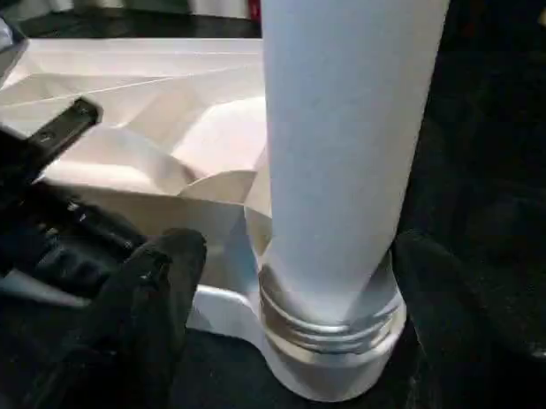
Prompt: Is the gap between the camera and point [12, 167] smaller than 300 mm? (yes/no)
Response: Yes

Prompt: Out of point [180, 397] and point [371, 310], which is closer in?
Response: Point [371, 310]

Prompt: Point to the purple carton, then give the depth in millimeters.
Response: Not in frame

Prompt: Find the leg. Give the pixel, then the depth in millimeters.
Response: [342, 154], 75 mm

